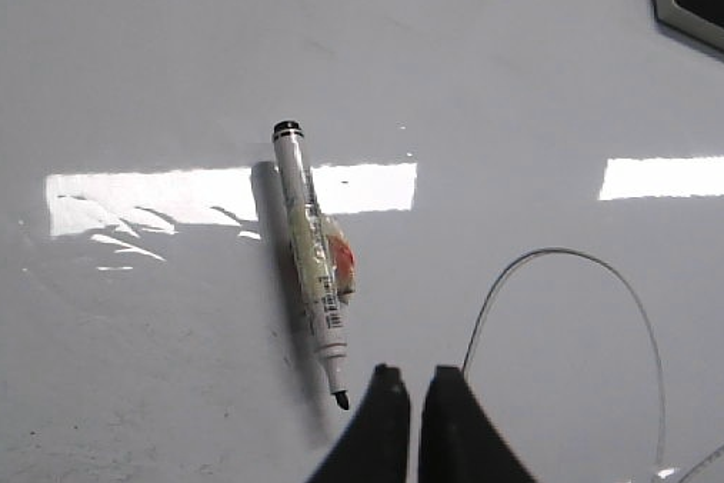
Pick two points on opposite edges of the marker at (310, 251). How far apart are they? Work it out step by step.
Actual span ≈ 13.9 cm
Endpoints: (283, 121), (344, 409)
Span in the image = √((344 − 283)² + (409 − 121)²) = 294 px
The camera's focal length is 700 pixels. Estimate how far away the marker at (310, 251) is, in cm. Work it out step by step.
Depth = focal length × actual span ÷ span in the image = 700 × 13.9 ÷ 294 = 33.1 cm
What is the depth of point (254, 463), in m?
0.29
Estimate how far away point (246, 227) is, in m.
0.33
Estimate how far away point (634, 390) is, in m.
0.40
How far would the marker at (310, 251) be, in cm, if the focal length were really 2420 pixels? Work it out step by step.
Depth = focal length × actual span ÷ span in the image = 2420 × 13.9 ÷ 294 = 114.4 cm
